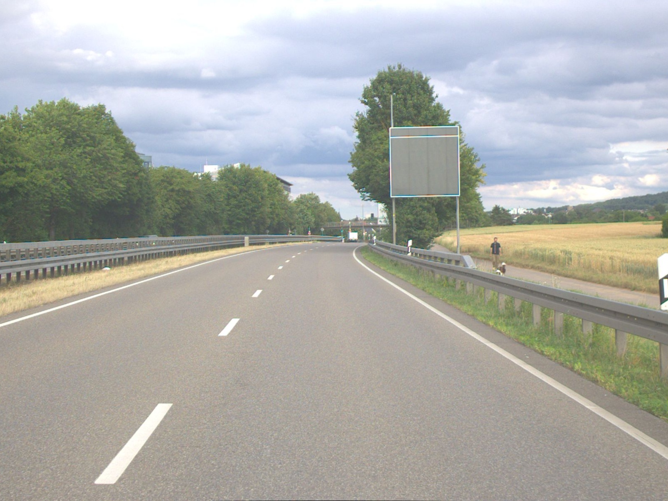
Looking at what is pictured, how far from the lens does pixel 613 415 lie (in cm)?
1153

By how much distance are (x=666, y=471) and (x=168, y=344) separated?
404 inches

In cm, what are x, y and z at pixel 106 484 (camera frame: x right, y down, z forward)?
(-133, 136, 835)

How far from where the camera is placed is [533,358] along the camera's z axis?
16.5 meters

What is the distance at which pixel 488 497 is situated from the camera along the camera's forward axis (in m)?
8.04

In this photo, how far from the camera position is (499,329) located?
70.1ft

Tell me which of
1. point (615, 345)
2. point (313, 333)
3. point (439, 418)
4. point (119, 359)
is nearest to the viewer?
point (439, 418)

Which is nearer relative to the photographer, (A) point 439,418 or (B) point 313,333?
(A) point 439,418

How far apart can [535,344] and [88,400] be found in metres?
7.99

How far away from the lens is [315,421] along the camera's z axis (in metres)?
11.2

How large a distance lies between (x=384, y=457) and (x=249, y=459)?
0.90 metres

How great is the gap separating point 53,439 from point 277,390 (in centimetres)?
359

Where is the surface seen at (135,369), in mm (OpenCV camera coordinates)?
(-2100, 1246, 15079)

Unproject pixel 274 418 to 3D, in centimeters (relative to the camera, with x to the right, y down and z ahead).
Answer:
(-47, 132, 1129)

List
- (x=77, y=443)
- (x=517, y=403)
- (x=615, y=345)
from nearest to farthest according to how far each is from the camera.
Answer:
1. (x=77, y=443)
2. (x=517, y=403)
3. (x=615, y=345)

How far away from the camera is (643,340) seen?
53.1ft

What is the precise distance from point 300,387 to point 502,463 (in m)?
4.57

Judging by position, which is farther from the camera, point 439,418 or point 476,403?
point 476,403

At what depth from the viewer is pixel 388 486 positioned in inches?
331

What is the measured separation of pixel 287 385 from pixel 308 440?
363 centimetres

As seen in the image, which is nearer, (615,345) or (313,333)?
(615,345)

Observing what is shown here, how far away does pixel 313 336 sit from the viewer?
65.3 ft

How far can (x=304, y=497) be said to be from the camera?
314 inches
